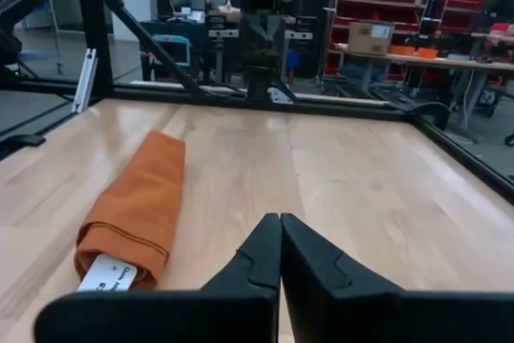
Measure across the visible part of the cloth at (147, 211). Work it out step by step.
Physical span ≈ 7.9 cm
Edges: (97, 199), (176, 218)
Span in pixels = √((176 − 97)² + (218 − 199)²) = 81 px
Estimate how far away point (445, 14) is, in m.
3.43
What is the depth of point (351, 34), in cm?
258.3
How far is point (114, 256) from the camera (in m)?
0.25
